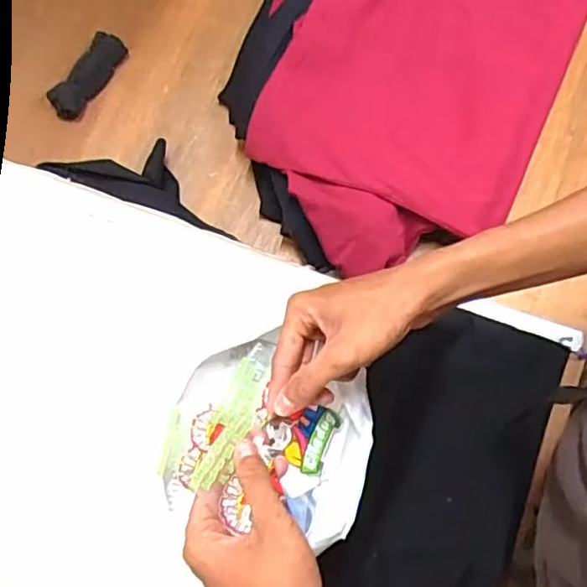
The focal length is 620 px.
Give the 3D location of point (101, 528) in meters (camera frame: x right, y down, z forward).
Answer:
(-0.177, 0.216, 0.568)

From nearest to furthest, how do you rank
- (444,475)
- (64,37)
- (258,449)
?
(258,449) < (444,475) < (64,37)

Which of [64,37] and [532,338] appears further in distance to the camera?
[64,37]

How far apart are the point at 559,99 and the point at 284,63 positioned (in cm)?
37.5

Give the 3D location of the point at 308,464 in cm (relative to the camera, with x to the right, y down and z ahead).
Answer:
(1.2, 14.0, 50.7)

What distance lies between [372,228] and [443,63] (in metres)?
0.256

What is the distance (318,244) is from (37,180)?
12.17 inches

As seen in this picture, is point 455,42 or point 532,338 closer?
point 532,338

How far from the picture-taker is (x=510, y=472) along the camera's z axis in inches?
27.11

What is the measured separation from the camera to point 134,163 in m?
0.791

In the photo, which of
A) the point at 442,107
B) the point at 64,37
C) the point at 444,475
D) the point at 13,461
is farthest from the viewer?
the point at 64,37

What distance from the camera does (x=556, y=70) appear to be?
0.791 meters

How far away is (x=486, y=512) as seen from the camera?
0.678 m

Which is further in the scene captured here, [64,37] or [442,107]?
[64,37]

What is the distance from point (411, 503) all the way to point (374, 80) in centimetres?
49.9

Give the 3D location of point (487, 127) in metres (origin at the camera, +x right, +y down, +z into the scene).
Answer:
(0.238, -0.203, 0.759)

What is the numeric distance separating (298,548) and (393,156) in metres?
0.472

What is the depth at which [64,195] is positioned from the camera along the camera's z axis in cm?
60.8

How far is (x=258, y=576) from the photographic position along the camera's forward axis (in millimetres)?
373

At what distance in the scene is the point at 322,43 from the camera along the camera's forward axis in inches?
29.79

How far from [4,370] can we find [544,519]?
0.506 m

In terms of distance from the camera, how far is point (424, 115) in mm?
752

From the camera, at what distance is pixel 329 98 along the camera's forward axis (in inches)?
28.66
